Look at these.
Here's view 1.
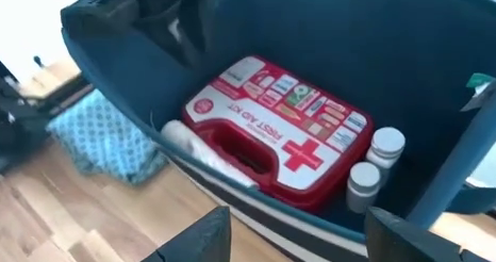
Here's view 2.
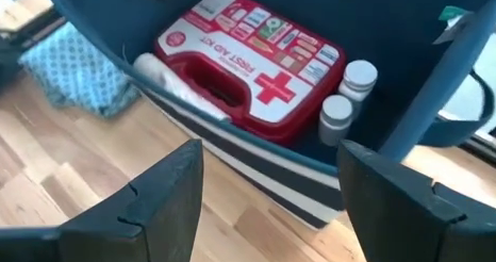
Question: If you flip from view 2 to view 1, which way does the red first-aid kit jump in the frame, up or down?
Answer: down

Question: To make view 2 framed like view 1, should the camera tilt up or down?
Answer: up

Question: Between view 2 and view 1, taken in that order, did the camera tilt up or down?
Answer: up

